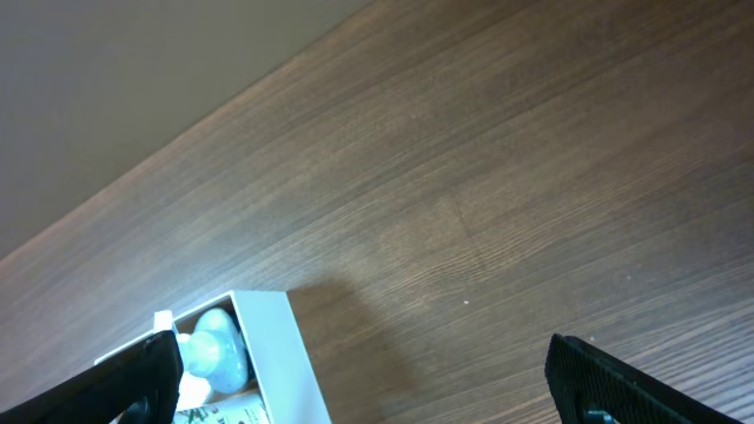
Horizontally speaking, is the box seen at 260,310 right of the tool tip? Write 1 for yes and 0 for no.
0
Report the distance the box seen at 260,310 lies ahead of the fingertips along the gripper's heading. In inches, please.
Something like 9.5 inches.
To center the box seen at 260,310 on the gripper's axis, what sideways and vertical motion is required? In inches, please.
Go 4.6 inches to the left and 7.3 inches down.
